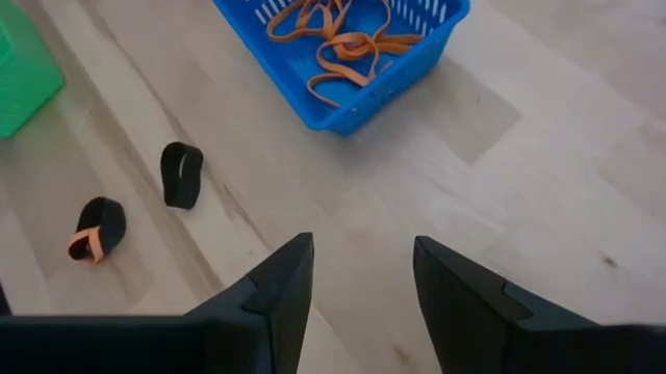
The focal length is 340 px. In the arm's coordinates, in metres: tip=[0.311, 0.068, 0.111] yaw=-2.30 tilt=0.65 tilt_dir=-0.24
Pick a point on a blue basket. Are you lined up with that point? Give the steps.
Blue basket: pixel (395, 72)
Where the gripper would land, going straight down: (412, 252)
Gap right in the picture ≈ 0.002 m
Gap up in the picture ≈ 0.098 m
Picture right, in the arm's axes = (cos(yaw), sin(yaw)) = (cos(-2.30), sin(-2.30)) = (-0.666, -0.746)
Picture up, in the arm's axes = (-sin(yaw), cos(yaw)) = (0.746, -0.666)
Move = gap right · picture right + gap up · picture up = 0.002 · (-0.666, -0.746) + 0.098 · (0.746, -0.666) = (0.072, -0.067) m
Goal = tip + move = (0.311, 0.068) + (0.072, -0.067) = (0.383, 0.001) m
Distance to move = √(0.072² + (-0.067)²) = 0.098 m
Lined up (within 0.02 m)? 0.098 ≥ 0.02, so no
